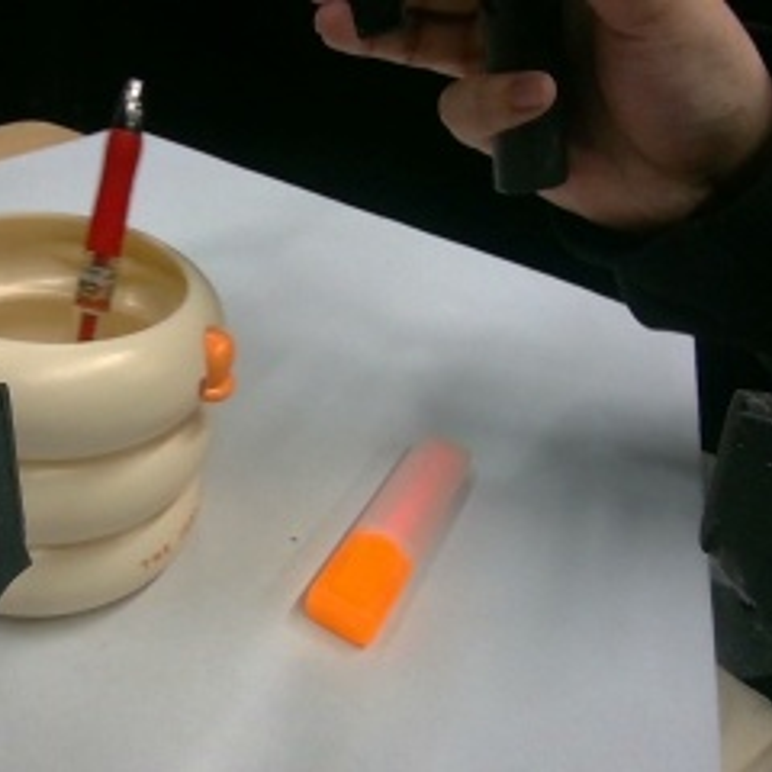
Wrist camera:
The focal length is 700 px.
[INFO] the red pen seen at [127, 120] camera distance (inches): 8.5
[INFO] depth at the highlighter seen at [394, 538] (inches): 10.1
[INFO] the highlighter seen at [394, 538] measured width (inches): 1.1
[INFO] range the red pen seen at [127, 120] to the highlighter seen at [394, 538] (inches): 6.7
